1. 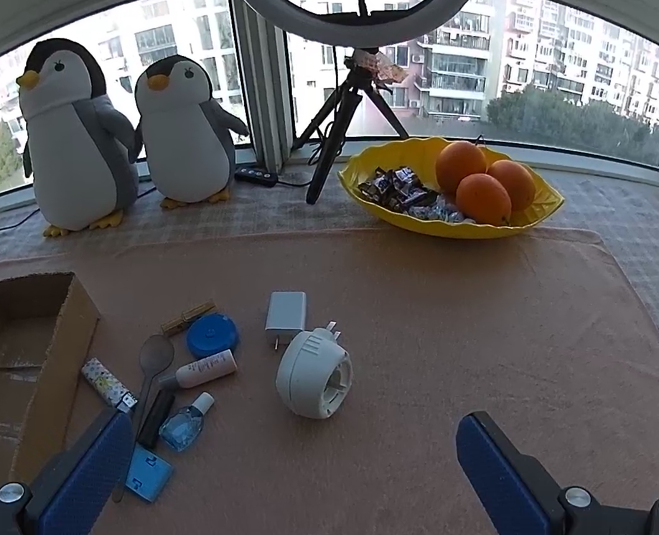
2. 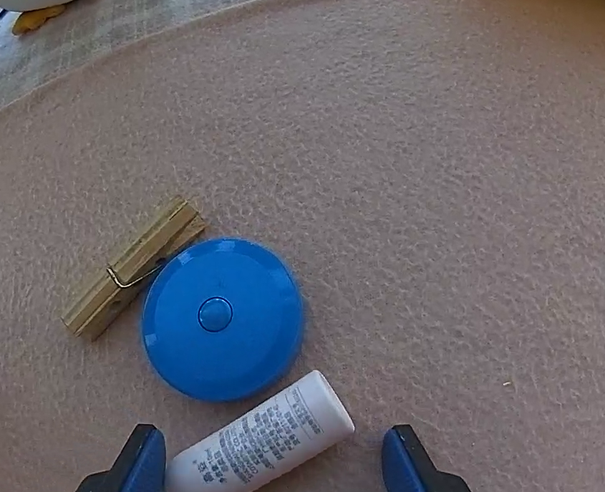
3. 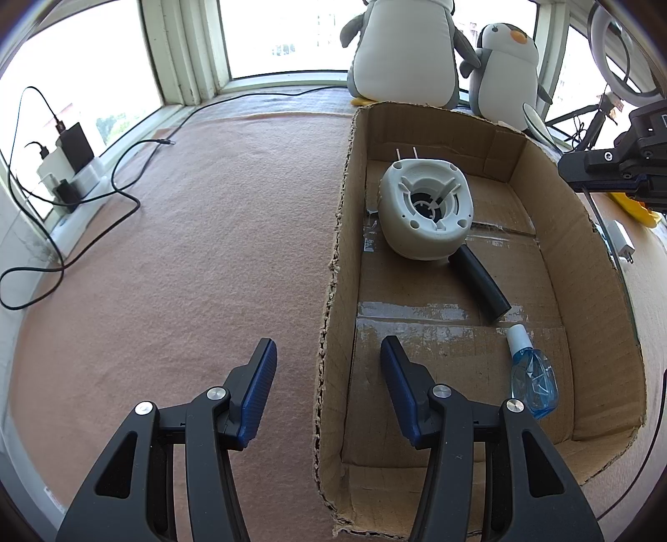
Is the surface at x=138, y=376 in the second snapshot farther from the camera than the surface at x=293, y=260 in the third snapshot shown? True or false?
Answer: False
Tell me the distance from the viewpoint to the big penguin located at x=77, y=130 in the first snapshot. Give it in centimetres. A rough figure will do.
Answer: Approx. 42 cm
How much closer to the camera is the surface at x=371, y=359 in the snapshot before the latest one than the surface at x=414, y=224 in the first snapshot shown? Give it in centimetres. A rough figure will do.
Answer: 29 cm
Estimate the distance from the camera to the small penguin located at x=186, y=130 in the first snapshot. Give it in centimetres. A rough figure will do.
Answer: Approx. 45 cm
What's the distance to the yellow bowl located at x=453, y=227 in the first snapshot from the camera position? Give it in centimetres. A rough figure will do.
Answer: Approx. 40 cm
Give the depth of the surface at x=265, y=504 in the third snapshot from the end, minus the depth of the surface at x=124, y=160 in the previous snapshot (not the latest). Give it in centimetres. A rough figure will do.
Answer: 7 cm
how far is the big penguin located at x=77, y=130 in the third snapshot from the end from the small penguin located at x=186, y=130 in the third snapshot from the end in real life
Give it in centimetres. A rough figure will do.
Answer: Approx. 16 cm
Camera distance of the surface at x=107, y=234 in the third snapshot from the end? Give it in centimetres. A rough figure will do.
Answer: Approx. 49 cm
